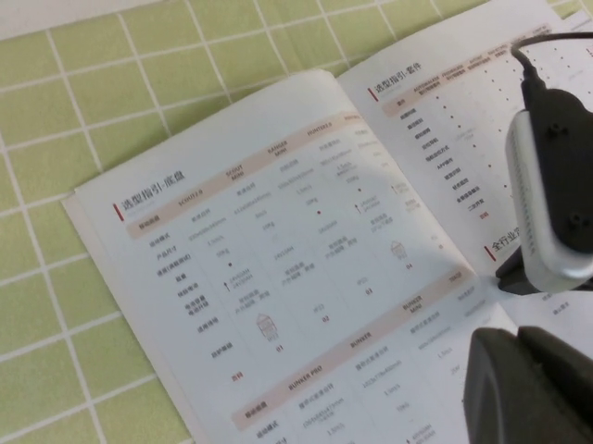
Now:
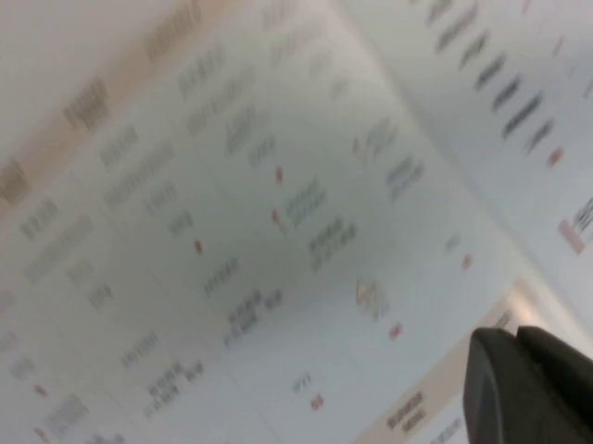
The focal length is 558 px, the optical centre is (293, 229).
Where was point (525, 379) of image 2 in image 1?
on the gripper
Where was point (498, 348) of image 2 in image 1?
on the gripper
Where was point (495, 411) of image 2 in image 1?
on the gripper
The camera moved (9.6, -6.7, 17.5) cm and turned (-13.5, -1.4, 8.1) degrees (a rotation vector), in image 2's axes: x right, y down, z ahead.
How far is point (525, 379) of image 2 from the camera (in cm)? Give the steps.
In image 1: it moves with the camera, so can't triangulate
Depth by eye ≈ 8.8 cm
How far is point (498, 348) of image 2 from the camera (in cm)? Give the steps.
In image 1: it moves with the camera, so can't triangulate
Depth by eye ≈ 10.0 cm
